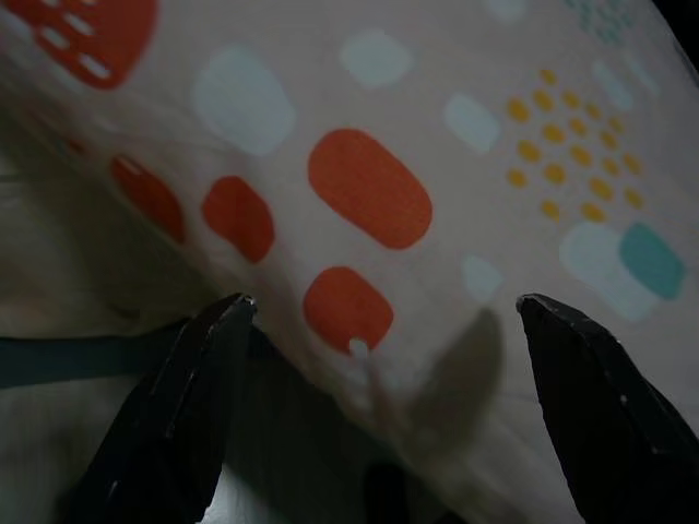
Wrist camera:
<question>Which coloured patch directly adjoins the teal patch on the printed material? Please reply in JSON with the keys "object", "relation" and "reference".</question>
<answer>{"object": "pale white patch", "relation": "next to", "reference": "teal patch"}</answer>
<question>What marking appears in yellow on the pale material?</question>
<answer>The yellow marking is a cluster of small dots.</answer>
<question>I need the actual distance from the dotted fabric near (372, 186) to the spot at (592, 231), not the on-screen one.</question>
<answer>0.08 m or so.</answer>
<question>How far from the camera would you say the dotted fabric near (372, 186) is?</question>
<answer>0.13 m, roughly.</answer>
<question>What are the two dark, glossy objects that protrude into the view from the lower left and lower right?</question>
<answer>They are the fingers of the gripper.</answer>
